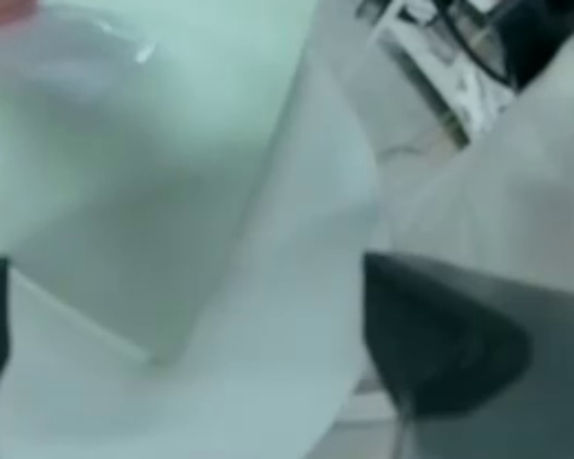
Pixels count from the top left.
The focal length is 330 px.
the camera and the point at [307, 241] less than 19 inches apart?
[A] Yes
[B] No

[A]

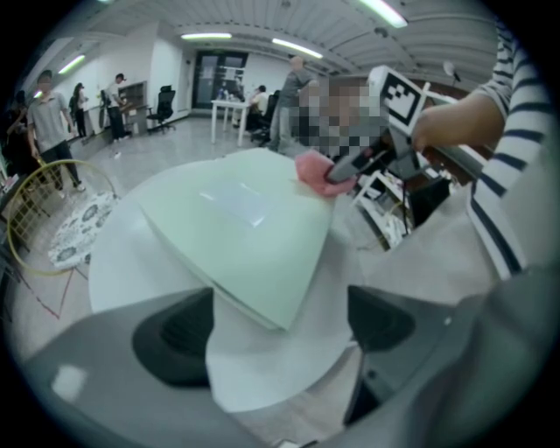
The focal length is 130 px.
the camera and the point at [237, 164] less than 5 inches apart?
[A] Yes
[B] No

[B]

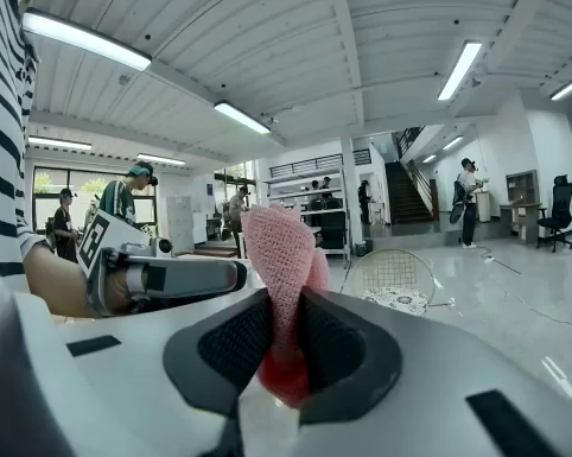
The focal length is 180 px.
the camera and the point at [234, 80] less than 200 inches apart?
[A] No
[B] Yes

[B]

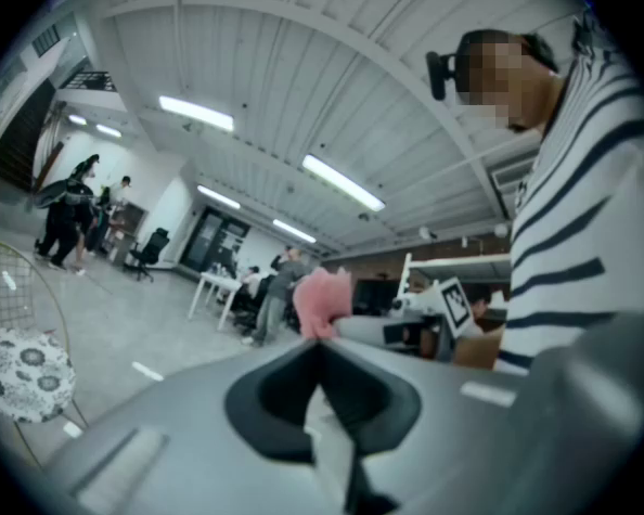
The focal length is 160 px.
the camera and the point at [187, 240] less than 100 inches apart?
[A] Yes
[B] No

[B]

